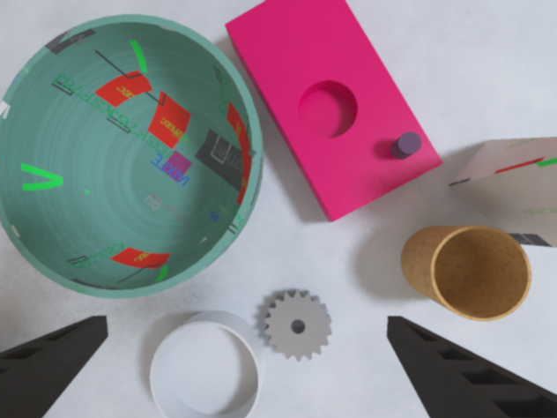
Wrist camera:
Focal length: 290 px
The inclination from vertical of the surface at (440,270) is 90°.
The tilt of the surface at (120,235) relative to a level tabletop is 44°.
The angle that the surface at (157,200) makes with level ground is 0°.
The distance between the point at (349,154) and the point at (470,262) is 0.12 metres.
